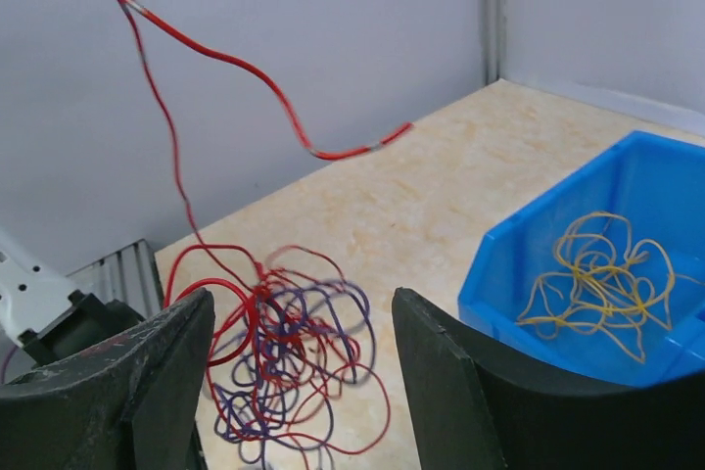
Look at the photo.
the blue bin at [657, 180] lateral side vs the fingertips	right
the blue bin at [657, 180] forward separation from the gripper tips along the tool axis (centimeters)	22
